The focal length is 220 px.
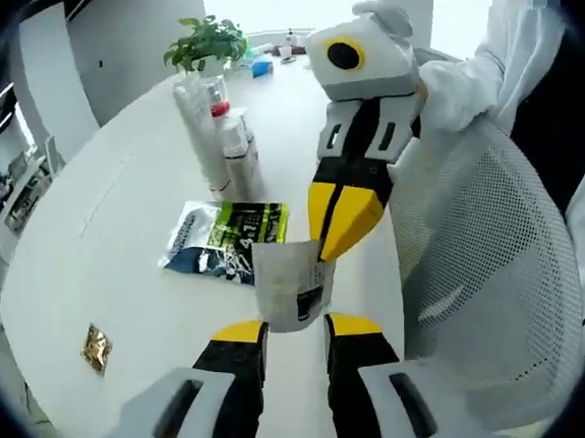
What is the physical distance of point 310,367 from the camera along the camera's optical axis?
0.174m

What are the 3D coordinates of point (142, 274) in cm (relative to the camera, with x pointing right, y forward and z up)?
(-20.5, 23.6, -7.7)

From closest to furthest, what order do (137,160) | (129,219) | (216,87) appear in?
(216,87), (129,219), (137,160)

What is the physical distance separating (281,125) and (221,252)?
320 mm

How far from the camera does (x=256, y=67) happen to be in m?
0.713

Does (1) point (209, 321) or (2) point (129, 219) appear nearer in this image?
(1) point (209, 321)

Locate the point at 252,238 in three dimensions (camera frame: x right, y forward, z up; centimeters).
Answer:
(-4.9, 26.4, -2.4)

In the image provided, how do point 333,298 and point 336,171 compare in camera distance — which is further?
point 333,298

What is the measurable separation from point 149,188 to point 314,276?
37.5cm

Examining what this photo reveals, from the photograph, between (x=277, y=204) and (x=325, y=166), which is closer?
(x=325, y=166)

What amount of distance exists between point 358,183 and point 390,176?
21mm

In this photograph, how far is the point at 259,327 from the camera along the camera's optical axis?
9.8 cm

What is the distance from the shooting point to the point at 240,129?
0.226 meters

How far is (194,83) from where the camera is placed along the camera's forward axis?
0.590ft

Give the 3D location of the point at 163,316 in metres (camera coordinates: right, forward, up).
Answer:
(-0.153, 0.203, -0.117)

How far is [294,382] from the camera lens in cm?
16.4

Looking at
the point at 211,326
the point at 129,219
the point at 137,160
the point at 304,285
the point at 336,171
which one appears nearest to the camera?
the point at 304,285

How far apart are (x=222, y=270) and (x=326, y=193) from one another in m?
0.164

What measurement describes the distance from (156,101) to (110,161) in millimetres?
488

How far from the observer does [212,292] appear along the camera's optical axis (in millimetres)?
226

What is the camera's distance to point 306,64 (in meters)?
0.863

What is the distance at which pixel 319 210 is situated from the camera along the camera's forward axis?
0.437 feet
